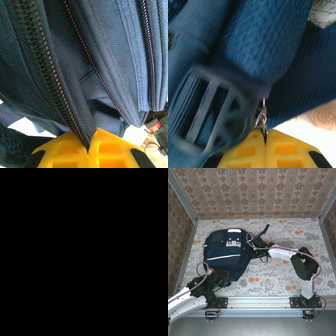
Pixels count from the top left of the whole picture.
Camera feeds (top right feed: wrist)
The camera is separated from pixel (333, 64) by 11.2cm.
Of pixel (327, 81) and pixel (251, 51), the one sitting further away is pixel (327, 81).
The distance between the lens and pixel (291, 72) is 11.8cm.
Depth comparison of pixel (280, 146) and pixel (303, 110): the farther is pixel (303, 110).
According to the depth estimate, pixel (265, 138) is 7.6cm from the camera.
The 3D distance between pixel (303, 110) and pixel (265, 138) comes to 5.5cm.
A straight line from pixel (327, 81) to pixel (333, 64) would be 1.5cm long.
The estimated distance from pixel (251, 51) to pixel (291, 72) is 5.6cm.
